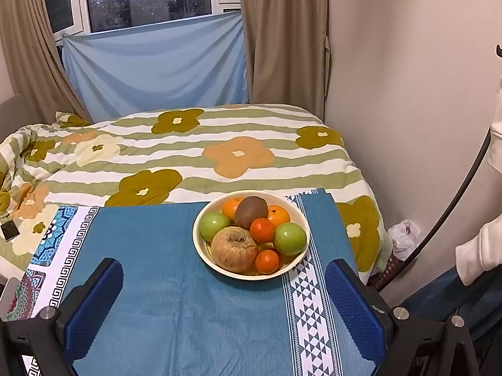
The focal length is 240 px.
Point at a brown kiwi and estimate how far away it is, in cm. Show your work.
Location: (251, 211)
Edge pixels: (234, 221), (265, 201)
Size in the image = sqrt((265 - 234)^2 + (221 - 201)^2) = 37 px
True size: about 6.1 cm
Depth = focal length * true size / size in the image = 240 * 6.1 / 37 = 39.6 cm
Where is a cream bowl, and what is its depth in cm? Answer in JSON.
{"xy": [206, 256], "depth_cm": 37.3}
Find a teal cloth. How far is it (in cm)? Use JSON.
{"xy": [182, 336], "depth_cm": 29.7}
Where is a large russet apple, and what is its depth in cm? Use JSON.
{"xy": [233, 249], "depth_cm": 33.2}
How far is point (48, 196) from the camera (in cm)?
86.9
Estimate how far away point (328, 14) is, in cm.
103.0
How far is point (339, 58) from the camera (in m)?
1.078
